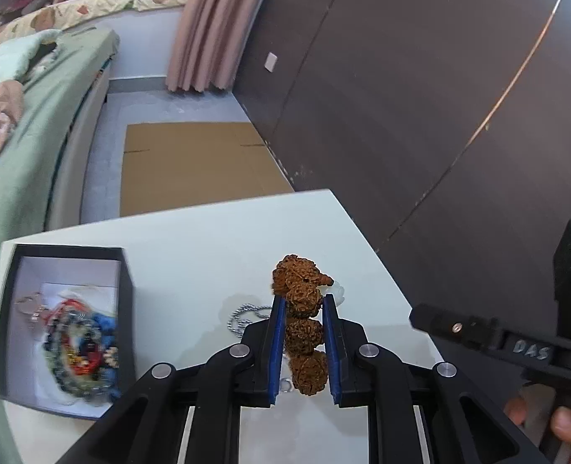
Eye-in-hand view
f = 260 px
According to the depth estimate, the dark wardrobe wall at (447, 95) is 46.7 cm from the camera.
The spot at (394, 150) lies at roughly 63.7 cm from the camera.
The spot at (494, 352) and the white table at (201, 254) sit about 24.2 cm from each other.
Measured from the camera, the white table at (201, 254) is 23.8 cm away.
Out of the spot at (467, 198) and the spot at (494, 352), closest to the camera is the spot at (494, 352).
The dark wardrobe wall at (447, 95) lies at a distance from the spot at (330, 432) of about 68.7 cm.
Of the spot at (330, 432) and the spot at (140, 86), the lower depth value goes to the spot at (330, 432).
